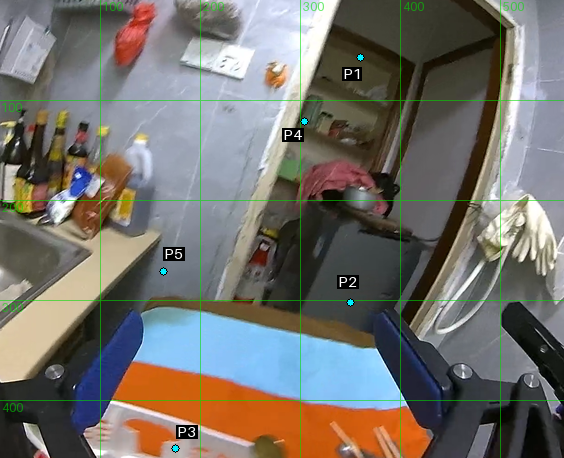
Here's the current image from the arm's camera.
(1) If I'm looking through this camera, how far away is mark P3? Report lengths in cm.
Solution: 18 cm.
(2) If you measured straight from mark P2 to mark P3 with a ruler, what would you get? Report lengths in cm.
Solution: 121 cm.
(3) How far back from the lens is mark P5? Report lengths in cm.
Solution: 79 cm.
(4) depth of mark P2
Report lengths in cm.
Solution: 130 cm.
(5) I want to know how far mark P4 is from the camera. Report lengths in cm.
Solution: 195 cm.
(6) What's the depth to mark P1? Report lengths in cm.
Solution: 185 cm.
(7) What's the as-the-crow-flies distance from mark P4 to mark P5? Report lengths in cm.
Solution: 156 cm.
